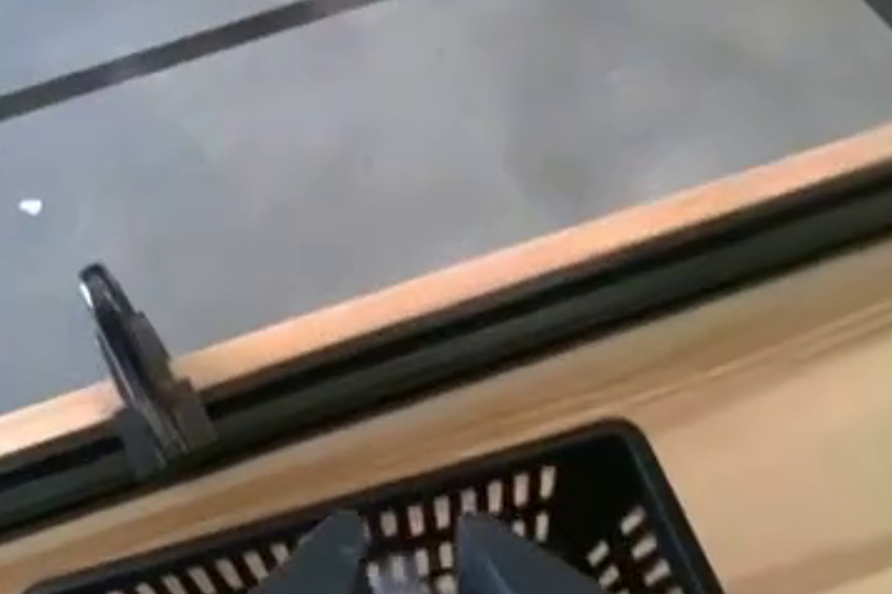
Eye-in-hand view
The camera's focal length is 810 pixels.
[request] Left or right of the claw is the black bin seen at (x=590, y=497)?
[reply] right
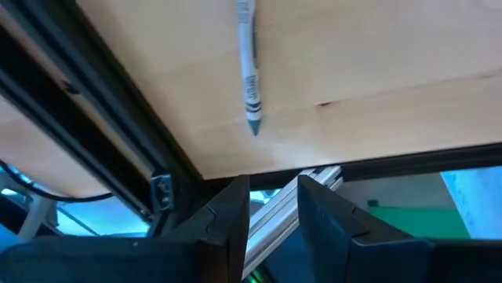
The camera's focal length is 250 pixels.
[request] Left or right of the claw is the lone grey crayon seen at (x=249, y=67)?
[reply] left
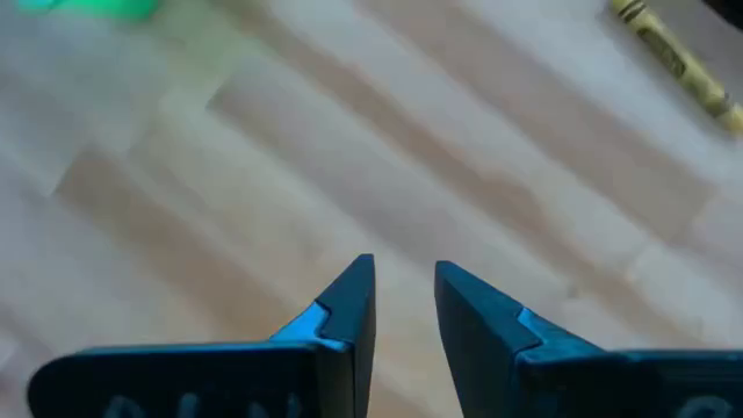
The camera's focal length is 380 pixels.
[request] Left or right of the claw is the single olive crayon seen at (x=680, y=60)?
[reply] right
